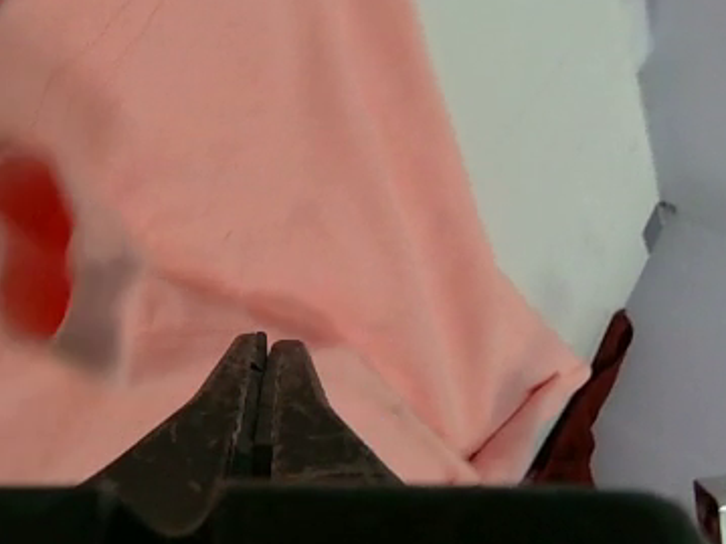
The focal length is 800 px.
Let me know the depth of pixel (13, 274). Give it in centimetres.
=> Roughly 13.9 cm.
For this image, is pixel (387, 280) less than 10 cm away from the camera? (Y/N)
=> N
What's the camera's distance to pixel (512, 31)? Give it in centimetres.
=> Its depth is about 32.3 cm.
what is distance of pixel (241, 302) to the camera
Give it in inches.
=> Maybe 8.5 in.
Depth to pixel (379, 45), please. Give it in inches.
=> Somewhere near 8.7 in.
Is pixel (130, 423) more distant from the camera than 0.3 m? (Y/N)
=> N
